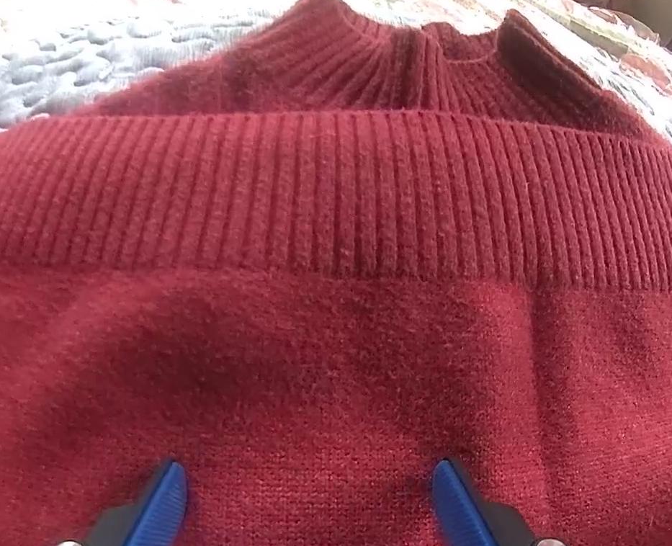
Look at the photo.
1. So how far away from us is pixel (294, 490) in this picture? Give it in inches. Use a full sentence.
In this image, the depth of pixel (294, 490) is roughly 4.4 inches.
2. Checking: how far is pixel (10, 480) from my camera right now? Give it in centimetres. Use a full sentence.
The camera sees pixel (10, 480) at a depth of 9.4 centimetres.
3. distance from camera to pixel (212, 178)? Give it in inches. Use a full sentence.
Seen from the camera, pixel (212, 178) lies at a depth of 5.9 inches.
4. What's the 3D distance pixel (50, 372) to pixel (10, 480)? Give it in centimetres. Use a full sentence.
The direct distance between pixel (50, 372) and pixel (10, 480) works out to 3.7 centimetres.
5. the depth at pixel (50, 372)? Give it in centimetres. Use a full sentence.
Looking through the camera, pixel (50, 372) is about 11.2 centimetres away.
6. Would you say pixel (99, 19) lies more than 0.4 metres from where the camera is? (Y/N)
N
